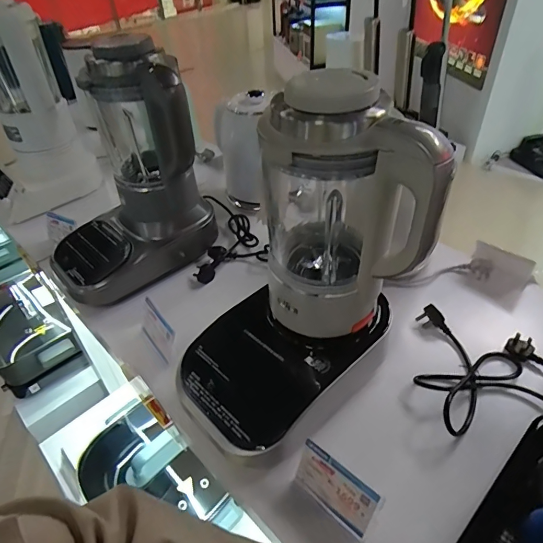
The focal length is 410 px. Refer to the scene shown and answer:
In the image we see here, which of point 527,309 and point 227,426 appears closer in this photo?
point 227,426

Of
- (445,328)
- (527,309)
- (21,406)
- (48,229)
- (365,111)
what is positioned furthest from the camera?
(21,406)

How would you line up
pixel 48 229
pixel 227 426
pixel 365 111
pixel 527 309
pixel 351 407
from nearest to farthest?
pixel 365 111, pixel 227 426, pixel 351 407, pixel 527 309, pixel 48 229

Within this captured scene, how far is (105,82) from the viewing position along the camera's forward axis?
61.5cm

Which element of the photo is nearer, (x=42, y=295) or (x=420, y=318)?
(x=420, y=318)

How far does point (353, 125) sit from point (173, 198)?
1.381ft

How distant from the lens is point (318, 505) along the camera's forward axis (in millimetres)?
474

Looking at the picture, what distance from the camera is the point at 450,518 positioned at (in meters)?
0.459

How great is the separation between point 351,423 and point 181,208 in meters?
0.459

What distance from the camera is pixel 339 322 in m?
0.505

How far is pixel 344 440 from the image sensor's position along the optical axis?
20.20 inches

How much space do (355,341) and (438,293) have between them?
0.916 feet

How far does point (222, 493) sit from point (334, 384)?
0.411 metres

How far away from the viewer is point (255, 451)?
1.529ft

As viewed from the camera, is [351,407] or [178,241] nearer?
[351,407]

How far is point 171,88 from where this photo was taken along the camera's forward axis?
579 millimetres

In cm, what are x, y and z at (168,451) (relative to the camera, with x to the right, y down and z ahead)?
(-18.9, 33.0, 75.3)

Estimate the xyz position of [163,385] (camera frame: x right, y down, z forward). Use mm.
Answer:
(-156, 165, 597)

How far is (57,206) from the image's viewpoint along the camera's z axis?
99.6cm

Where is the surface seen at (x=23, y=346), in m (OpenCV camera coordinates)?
(-0.669, 0.203, 1.109)

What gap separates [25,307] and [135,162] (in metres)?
0.632

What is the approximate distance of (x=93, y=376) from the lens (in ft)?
3.766

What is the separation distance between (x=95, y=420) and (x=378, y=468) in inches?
32.56
